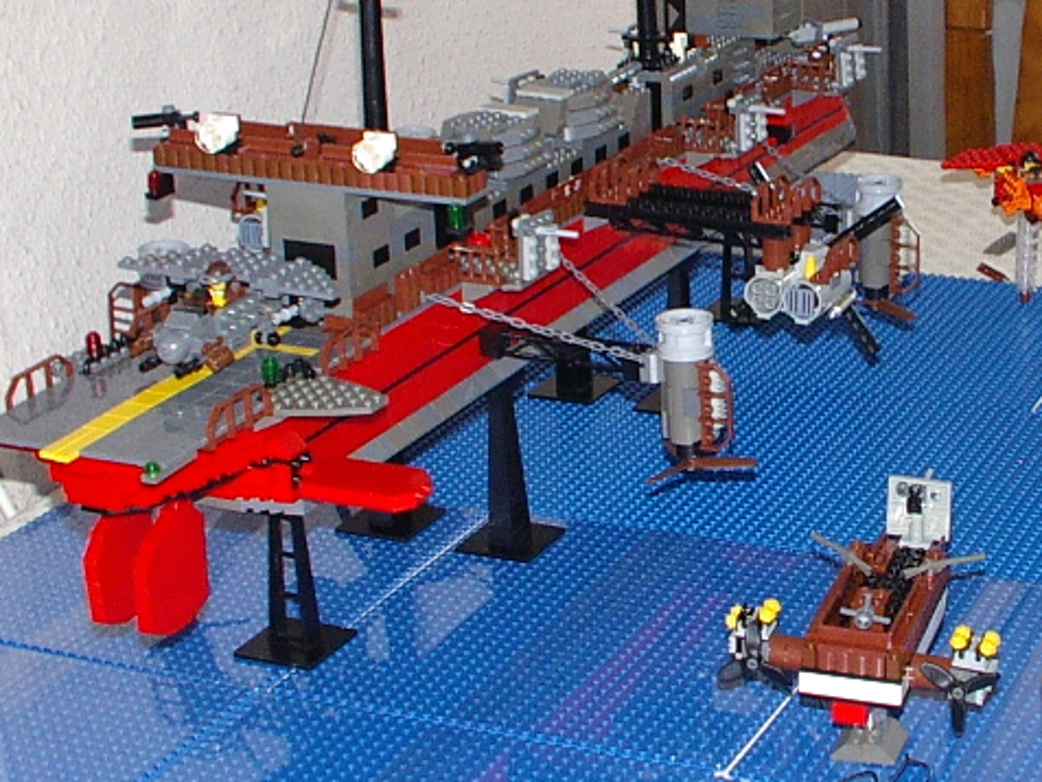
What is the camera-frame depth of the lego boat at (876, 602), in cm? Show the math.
Edges: (890, 477), (890, 763)
Actual span across the view ≈ 14.0 cm
Span in pixels = 763 - 477 = 286 px
Focal length ≈ 2460 px
Depth = focal length × actual span / span in pixels = 2460 × 14.0 / 286 = 120.4 cm
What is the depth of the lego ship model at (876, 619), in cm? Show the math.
Edges: (892, 476), (890, 763)
Actual span across the view ≈ 14.1 cm
Span in pixels = √((892 - 890)² + (763 - 476)²) = 287 px
Depth = focal length × actual span / span in pixels = 2460 × 14.1 / 287 = 120.9 cm
